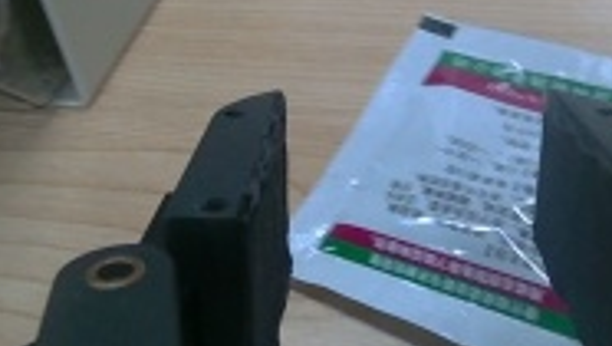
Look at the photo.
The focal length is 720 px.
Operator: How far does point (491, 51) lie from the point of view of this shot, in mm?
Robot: approx. 181mm
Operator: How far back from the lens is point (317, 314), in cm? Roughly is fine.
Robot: approx. 15cm
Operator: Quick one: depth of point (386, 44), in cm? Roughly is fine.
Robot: approx. 20cm
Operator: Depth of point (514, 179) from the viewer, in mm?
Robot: approx. 152mm
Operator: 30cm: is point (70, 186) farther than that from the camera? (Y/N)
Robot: N
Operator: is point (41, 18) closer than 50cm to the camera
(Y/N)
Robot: Y
